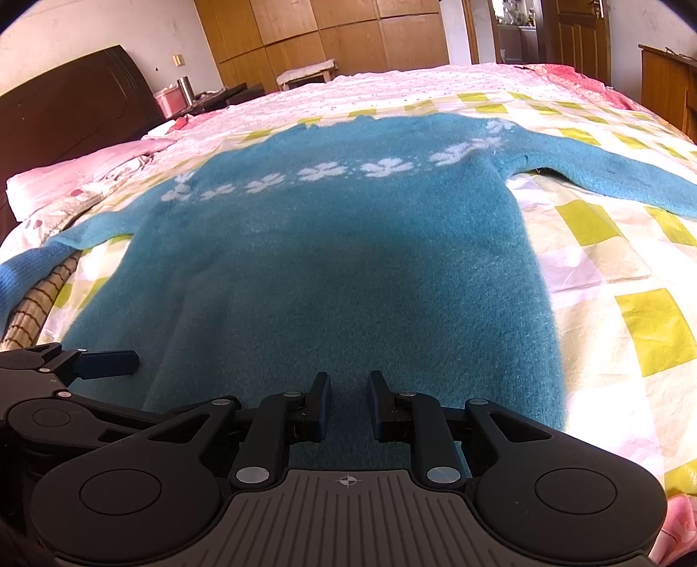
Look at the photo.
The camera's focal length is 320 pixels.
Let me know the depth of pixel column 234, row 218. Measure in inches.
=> About 12.0 inches
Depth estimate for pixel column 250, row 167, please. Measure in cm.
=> About 41.4 centimeters
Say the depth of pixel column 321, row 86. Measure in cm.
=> About 100.6 centimeters
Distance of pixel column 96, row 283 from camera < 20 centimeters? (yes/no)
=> No
